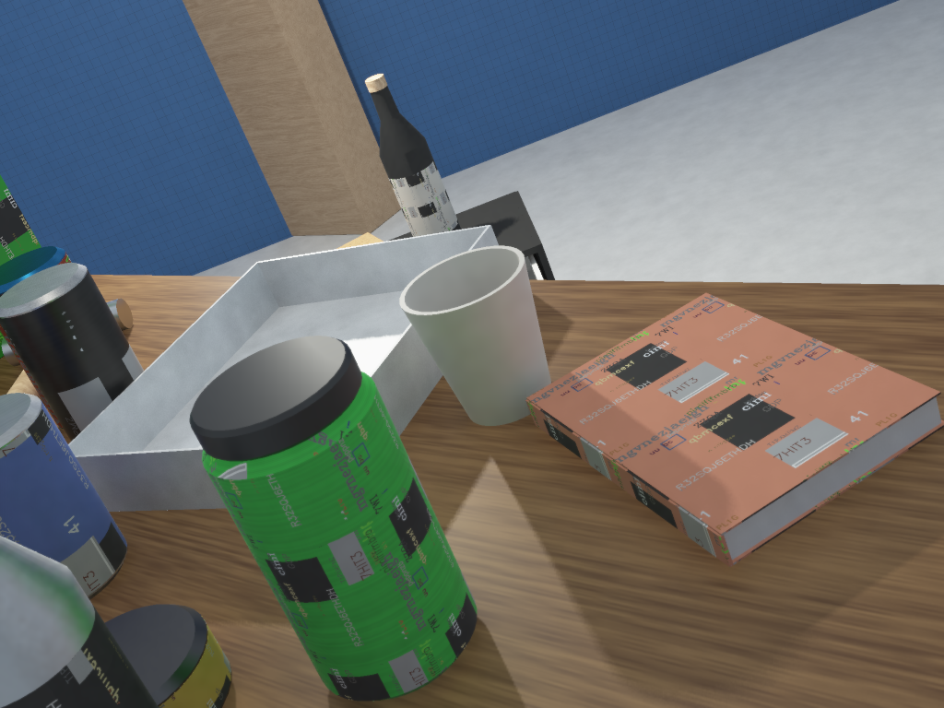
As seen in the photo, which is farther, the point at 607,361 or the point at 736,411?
the point at 607,361

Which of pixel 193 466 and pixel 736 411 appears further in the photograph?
pixel 193 466

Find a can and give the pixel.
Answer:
(69,343)

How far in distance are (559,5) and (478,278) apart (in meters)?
2.97

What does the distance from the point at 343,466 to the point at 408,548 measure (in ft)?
0.17

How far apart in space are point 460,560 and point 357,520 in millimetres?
125

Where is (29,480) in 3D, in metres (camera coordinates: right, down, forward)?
(-0.235, 0.067, 0.664)

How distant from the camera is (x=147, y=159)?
3.60 m

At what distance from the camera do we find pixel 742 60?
365.9 cm

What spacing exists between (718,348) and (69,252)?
331.8 cm

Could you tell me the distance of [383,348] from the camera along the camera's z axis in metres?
0.84

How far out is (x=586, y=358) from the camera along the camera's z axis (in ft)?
2.42

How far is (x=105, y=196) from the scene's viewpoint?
3628 mm

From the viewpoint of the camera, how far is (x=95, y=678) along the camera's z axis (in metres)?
0.47

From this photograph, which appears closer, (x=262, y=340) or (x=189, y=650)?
(x=189, y=650)

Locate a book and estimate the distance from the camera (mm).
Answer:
(733, 422), 594 mm

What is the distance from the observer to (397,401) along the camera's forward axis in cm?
73.7

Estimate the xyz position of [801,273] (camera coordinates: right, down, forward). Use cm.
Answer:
(64.7, -15.8, 245.5)

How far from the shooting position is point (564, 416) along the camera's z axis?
0.65 meters
